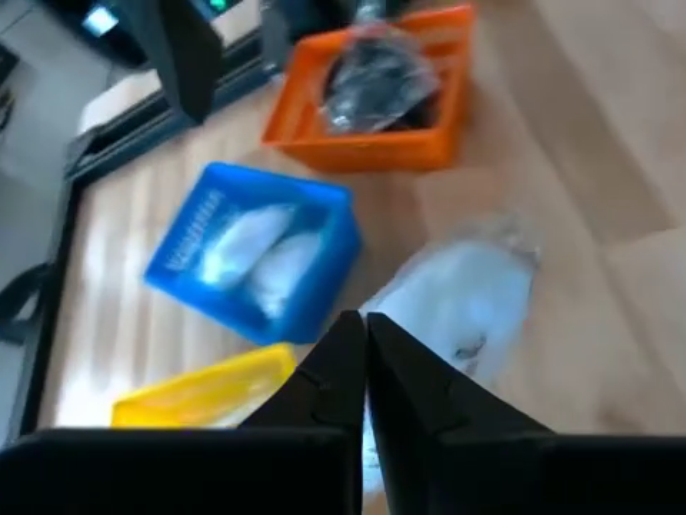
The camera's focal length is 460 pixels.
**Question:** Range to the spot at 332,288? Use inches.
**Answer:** Roughly 13.0 in.

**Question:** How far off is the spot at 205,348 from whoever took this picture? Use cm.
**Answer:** Roughly 37.6 cm.

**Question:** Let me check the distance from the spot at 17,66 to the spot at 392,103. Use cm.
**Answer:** Roughly 468.8 cm.

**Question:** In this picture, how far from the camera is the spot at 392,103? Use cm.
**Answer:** Roughly 32.3 cm.

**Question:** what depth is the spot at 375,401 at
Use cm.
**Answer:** Roughly 8.8 cm.

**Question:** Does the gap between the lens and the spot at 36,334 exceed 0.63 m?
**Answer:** Nope.

